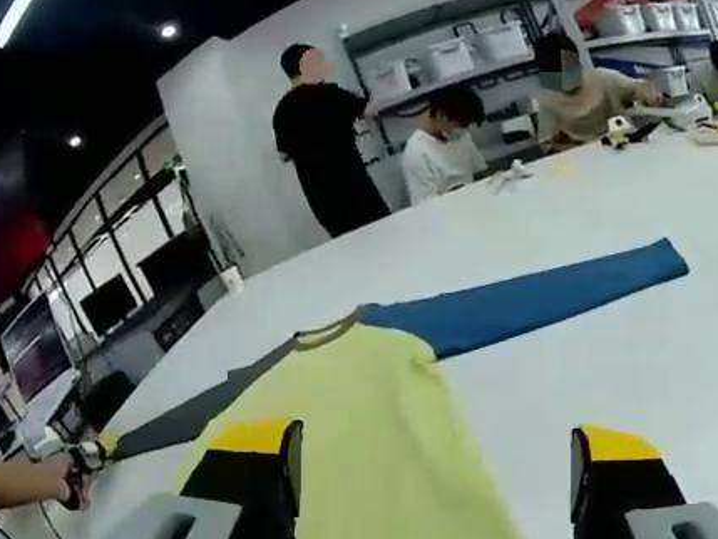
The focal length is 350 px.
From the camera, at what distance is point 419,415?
0.291 metres

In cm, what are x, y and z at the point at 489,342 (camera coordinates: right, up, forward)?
(13.9, -8.0, 35.6)

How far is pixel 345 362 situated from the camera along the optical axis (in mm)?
441

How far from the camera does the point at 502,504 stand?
0.561 feet

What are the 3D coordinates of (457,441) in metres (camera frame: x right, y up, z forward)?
(0.072, -0.135, 0.244)

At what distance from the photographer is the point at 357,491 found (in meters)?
0.231

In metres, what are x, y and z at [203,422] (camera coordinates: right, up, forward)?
(-0.217, -0.202, 0.412)

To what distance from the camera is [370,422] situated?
0.308 meters

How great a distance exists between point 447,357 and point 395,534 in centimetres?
22.1

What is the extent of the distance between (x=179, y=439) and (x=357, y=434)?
0.265m

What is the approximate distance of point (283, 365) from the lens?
1.641 feet

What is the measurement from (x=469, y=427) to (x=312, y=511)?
0.143m

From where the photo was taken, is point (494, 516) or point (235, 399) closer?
point (494, 516)

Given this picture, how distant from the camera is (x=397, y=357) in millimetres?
404

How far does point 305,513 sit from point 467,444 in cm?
13.8

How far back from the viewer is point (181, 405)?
0.484 meters

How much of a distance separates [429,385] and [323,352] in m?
0.203

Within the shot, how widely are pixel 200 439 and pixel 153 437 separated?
0.115 metres

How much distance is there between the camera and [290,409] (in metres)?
0.377
